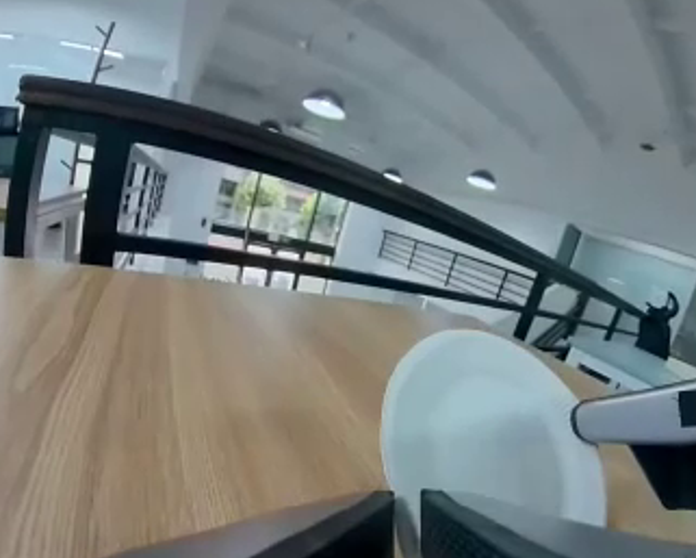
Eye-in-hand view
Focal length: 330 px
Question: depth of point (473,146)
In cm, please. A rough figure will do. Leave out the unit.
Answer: 683

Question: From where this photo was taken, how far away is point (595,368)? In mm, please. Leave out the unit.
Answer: 938

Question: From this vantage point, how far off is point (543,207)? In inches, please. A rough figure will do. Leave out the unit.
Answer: 222

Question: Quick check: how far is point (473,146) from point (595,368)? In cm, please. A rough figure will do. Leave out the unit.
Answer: 700

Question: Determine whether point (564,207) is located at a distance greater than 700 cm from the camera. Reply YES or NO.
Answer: NO

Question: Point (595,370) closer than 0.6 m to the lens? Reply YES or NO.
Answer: NO

